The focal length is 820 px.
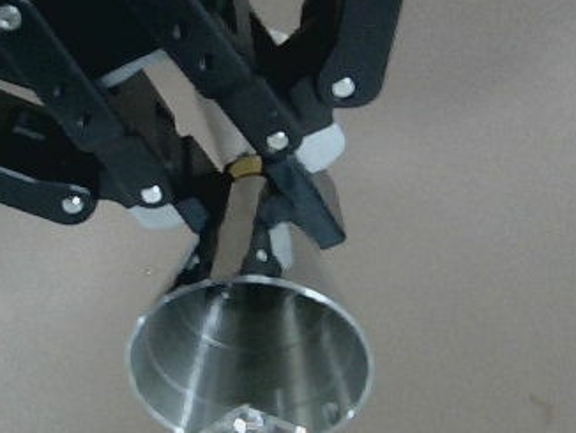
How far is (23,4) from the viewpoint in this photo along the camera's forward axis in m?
0.146

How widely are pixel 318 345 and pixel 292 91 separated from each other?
58mm

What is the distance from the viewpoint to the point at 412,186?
1.180 feet

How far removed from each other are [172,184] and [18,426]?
246 mm

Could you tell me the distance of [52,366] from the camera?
1.244 ft

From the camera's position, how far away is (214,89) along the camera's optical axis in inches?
6.57

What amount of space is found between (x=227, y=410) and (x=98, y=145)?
69mm

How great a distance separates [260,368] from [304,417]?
0.016 meters

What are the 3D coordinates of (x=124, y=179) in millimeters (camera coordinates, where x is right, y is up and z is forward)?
(-38, 9, 186)

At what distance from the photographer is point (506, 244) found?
1.199 ft

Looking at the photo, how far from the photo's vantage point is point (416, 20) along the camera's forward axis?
344 millimetres

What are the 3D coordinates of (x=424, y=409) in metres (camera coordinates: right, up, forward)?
(0.061, -0.087, 0.383)

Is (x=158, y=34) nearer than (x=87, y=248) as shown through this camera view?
Yes

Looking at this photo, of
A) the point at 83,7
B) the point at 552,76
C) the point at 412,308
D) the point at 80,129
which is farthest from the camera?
the point at 412,308

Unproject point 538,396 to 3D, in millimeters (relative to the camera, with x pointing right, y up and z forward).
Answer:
(109, -79, 381)

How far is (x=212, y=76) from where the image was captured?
0.164 meters

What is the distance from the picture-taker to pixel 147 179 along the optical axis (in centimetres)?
18.7

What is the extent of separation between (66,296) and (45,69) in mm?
230

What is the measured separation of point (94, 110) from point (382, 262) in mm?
219

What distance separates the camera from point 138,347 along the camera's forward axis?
0.181m

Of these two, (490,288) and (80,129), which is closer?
(80,129)

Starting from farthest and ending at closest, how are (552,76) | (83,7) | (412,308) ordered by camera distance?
(412,308) > (552,76) > (83,7)

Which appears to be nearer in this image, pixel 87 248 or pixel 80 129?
pixel 80 129
